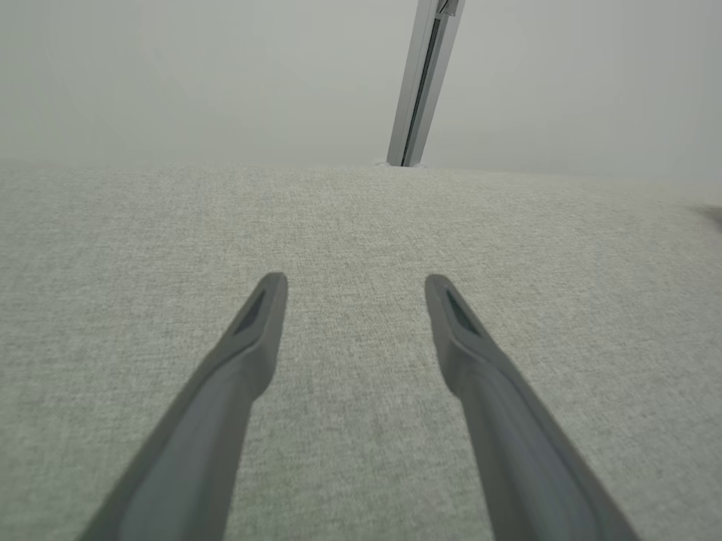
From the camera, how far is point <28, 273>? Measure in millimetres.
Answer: That's 162 mm.
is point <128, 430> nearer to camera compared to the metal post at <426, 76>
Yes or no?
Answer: yes
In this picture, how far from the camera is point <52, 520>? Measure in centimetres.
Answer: Looks like 9.6 cm.
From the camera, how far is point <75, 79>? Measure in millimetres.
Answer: 468 mm, roughly.
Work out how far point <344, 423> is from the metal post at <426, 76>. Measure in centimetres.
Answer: Close to 58.2 cm.
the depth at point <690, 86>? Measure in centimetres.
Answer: 64.3 cm.
